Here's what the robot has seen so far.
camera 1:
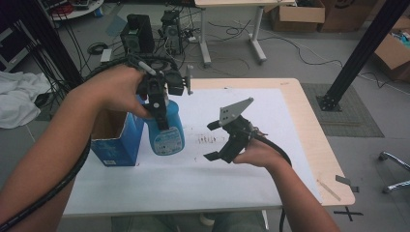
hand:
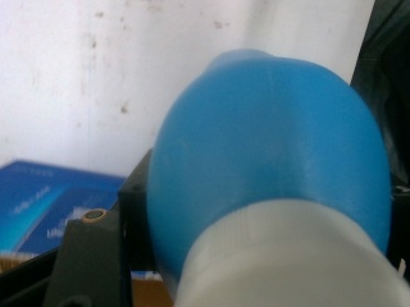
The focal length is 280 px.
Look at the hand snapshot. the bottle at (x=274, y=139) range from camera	7 centimeters
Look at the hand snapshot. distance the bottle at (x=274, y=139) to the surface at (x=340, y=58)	29 centimeters
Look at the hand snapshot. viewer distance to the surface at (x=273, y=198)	7 centimeters
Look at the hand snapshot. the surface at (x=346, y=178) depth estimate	7 centimeters
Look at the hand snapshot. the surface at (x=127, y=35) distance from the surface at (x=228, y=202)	29 centimeters
